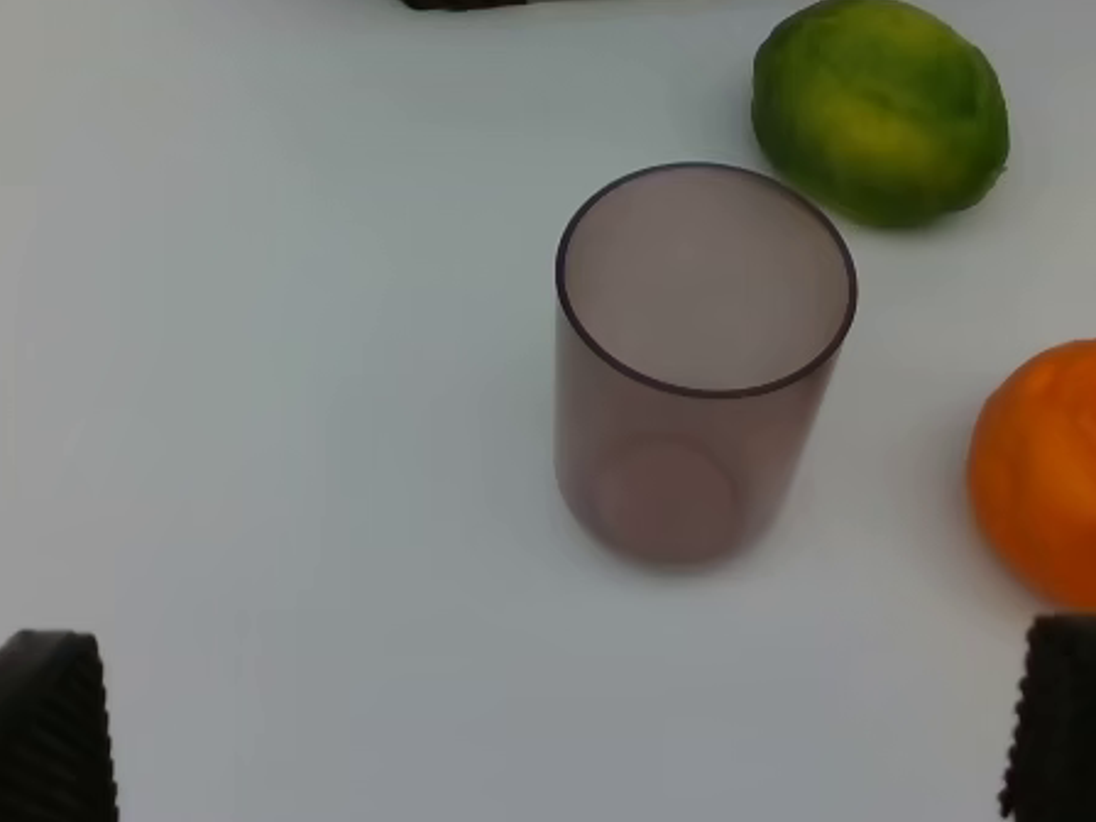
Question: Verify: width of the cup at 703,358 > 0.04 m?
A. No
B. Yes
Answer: B

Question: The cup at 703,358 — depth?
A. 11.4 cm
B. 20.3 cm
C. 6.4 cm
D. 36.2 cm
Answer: D

